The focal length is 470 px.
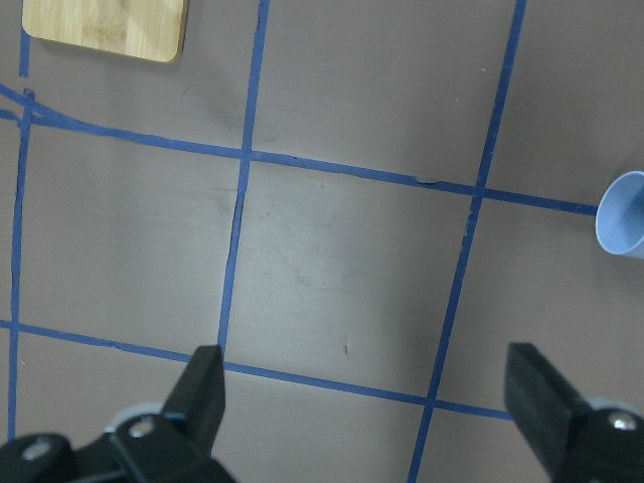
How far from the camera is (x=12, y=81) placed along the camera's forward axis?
481 millimetres

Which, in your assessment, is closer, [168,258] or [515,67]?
[515,67]

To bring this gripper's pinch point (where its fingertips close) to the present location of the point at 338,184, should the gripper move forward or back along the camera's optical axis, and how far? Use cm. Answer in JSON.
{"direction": "forward", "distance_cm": 32.1}

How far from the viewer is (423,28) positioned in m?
0.447

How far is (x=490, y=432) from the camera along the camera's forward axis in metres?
0.523

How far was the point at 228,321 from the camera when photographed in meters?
0.517

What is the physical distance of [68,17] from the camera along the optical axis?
0.460 m

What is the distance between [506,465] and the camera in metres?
0.530

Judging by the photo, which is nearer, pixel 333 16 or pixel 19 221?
pixel 333 16

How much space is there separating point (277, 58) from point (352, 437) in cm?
41.6

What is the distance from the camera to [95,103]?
480mm

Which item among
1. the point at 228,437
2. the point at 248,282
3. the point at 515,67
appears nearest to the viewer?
the point at 515,67

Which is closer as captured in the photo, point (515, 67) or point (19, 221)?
point (515, 67)

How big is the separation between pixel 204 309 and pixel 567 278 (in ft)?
1.260

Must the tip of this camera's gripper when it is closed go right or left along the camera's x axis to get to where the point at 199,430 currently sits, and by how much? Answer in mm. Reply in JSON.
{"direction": "left", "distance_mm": 44}

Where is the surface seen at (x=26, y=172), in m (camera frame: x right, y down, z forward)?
(-0.322, -0.072, 0.499)

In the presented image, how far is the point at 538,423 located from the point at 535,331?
1.356ft

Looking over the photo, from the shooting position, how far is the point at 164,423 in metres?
0.104

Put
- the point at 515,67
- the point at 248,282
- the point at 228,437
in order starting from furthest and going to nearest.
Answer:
the point at 228,437 > the point at 248,282 > the point at 515,67

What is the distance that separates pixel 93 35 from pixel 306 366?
15.91 inches

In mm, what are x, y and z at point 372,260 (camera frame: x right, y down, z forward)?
(45, 21, 494)

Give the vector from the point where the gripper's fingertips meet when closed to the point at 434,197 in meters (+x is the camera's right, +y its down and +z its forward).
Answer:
(0.094, -0.081, 0.318)

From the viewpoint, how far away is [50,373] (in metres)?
0.543

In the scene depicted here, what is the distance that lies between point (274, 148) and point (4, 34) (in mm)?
296

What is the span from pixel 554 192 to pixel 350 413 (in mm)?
320

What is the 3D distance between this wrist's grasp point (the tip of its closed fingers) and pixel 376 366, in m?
0.374

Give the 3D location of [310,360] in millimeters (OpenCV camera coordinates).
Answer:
(-22, 134, 520)
